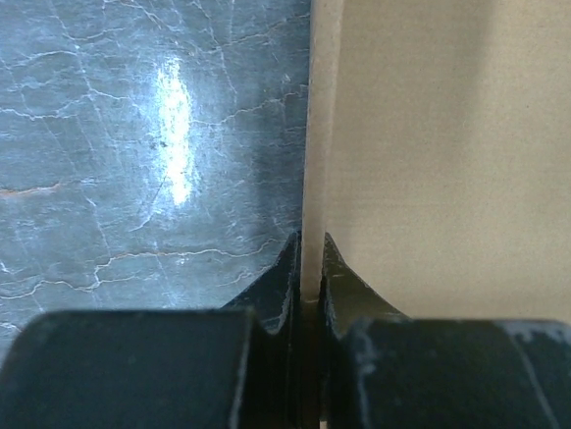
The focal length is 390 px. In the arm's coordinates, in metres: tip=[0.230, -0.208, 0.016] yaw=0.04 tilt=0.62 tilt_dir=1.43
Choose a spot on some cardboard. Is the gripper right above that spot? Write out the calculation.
Cardboard: pixel (474, 200)
Spot straight below the gripper: (309, 237)
Gap right in the image ≈ 0.068 m
Gap up in the image ≈ 0.013 m
Image right, in the arm's axes = (cos(yaw), sin(yaw)) = (cos(0.04), sin(0.04)) = (0.999, 0.040)
Image up, in the arm's axes = (-sin(yaw), cos(yaw)) = (-0.040, 0.999)
Move = gap right · image right + gap up · image up = 0.068 · (0.999, 0.040) + 0.013 · (-0.040, 0.999) = (0.067, 0.016) m
Goal = tip + move = (0.230, -0.208) + (0.067, 0.016) = (0.297, -0.192) m
Length of the move = √(0.067² + 0.016²) = 0.069 m
Lined up (within 0.02 m)? 0.069 ≥ 0.02, so no
